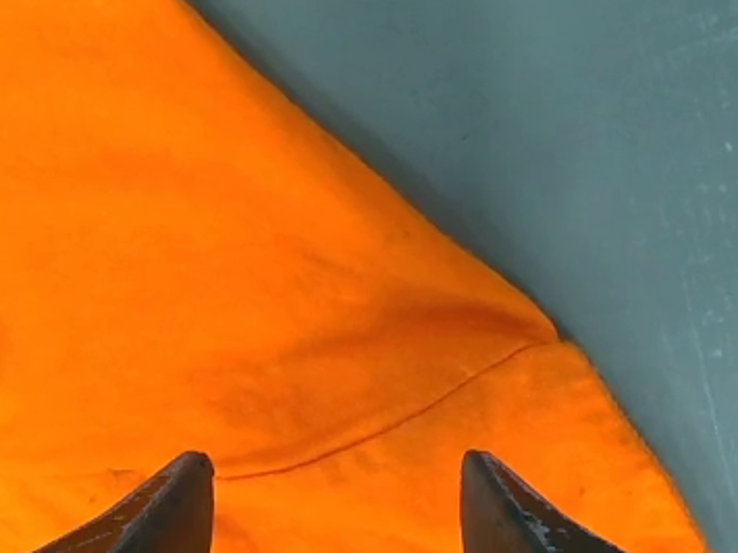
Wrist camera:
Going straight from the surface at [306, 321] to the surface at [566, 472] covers 7 cm.
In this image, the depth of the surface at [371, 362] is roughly 18 cm.
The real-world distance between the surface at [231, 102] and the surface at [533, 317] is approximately 8 cm.
